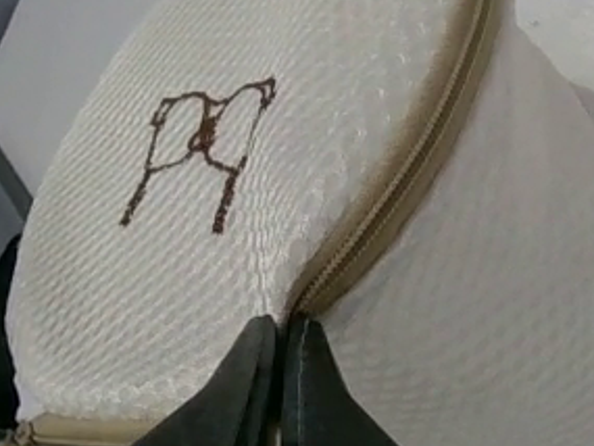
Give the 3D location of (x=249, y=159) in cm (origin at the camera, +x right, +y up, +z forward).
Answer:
(-1.0, 1.3, 17.4)

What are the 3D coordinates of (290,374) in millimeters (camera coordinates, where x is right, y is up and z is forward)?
(-1, -21, 114)

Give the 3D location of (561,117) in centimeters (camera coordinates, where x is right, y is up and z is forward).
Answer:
(5.9, 2.3, 18.1)

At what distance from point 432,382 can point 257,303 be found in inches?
1.54

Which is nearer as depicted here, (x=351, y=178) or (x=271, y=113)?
(x=351, y=178)

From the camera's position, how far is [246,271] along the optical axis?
6.41 inches

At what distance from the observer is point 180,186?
0.190 meters

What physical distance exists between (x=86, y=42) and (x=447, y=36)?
0.442 meters

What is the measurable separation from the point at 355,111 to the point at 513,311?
0.178 feet

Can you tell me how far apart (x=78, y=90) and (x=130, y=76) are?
1.120 feet

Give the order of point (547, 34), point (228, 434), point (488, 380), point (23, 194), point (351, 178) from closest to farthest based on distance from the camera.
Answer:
point (228, 434) < point (351, 178) < point (488, 380) < point (547, 34) < point (23, 194)

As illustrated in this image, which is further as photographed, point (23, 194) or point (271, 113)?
point (23, 194)

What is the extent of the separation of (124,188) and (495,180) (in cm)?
9.4

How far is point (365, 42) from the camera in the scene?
162 millimetres

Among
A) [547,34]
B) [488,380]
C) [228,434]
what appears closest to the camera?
[228,434]

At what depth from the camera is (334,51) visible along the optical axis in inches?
6.58

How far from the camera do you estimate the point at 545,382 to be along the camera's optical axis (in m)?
0.181

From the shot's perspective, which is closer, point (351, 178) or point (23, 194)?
point (351, 178)

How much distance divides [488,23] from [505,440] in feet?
0.301

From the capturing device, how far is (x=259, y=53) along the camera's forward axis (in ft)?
0.615

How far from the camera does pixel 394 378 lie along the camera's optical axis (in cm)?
15.9

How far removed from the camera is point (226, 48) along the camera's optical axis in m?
0.198

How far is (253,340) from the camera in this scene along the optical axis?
128mm
